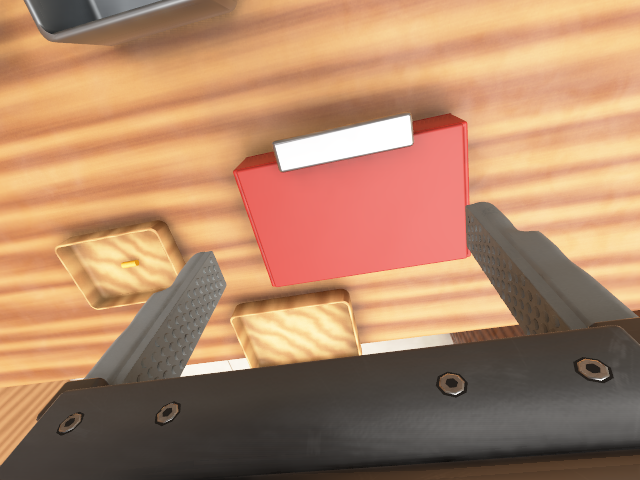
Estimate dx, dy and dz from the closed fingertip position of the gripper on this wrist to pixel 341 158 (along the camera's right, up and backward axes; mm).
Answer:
(11, 74, -143)

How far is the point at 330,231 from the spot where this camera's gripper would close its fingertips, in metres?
0.196

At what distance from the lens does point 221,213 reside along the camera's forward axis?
410 millimetres

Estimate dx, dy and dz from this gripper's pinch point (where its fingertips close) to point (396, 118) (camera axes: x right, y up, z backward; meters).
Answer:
(0.055, 0.103, -0.125)

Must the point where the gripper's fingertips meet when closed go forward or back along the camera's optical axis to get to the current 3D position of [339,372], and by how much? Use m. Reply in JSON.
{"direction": "back", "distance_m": 0.090}

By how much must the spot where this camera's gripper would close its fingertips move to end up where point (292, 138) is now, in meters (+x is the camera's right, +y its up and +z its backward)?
(-0.031, 0.090, -0.139)

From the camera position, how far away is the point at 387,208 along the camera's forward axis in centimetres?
33.3

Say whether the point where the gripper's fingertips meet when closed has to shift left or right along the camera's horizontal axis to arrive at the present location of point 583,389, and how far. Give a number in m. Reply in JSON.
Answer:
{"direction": "right", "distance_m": 0.031}

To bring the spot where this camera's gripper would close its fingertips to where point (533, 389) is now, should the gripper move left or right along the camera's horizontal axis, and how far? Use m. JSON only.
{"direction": "right", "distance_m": 0.025}

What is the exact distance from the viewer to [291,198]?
33.4 cm

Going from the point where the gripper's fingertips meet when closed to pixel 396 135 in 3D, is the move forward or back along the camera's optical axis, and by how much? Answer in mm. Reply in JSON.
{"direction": "forward", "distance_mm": 131}

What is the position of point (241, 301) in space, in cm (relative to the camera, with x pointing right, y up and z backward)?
(-10.8, -8.5, -47.1)

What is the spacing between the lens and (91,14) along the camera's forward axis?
312 mm

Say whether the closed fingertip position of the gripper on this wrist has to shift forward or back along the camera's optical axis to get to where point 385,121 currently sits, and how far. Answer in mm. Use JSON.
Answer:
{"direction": "forward", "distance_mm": 127}

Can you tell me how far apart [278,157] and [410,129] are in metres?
0.114

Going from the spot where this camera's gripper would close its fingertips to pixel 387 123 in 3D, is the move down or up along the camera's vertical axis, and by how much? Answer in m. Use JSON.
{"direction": "up", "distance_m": 0.099}

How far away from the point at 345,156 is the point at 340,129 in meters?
0.023

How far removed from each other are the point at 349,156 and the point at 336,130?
24mm

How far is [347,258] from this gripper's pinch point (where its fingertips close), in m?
0.212

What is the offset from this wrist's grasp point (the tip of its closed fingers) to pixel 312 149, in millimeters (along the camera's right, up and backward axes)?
(-14, 81, -140)
